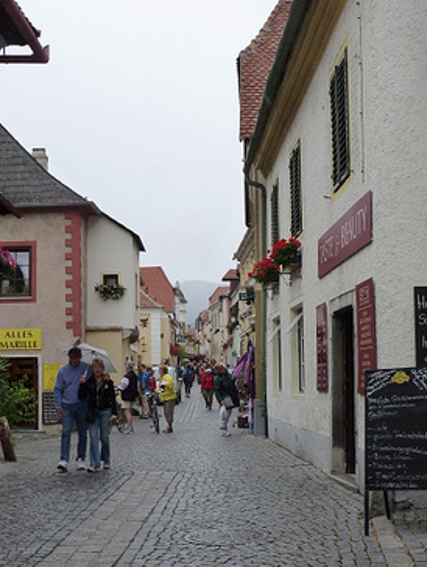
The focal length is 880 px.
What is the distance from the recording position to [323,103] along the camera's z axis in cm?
1234

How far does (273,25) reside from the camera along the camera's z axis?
83.1 ft

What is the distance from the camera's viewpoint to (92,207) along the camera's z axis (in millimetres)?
29771

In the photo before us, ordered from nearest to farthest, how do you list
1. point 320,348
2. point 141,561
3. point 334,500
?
point 141,561 < point 334,500 < point 320,348

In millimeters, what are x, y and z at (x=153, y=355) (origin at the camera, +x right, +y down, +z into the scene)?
(-5067, 6133, 74261)

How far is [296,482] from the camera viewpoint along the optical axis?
10.9 m

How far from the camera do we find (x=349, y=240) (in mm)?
10071

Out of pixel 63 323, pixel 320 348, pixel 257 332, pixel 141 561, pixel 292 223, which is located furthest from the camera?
pixel 63 323

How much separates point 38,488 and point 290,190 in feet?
23.8

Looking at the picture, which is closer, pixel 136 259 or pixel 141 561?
pixel 141 561

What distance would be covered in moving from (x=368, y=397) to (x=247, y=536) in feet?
5.15

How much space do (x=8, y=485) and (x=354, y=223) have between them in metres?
5.42

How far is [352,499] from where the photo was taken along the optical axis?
9165mm

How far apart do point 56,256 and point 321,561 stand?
23.9 m

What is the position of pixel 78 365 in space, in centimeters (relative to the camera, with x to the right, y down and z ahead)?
(-192, 117, 1251)

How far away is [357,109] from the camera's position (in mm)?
9964

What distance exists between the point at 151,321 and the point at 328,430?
63.8 meters

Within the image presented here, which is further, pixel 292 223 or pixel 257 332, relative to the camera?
pixel 257 332

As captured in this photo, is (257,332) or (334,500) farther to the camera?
(257,332)

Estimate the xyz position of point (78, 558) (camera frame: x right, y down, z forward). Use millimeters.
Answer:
(-1028, 2095, 6609)

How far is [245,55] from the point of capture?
1008 inches

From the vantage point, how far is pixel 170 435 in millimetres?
20924

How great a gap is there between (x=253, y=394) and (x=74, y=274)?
32.7ft
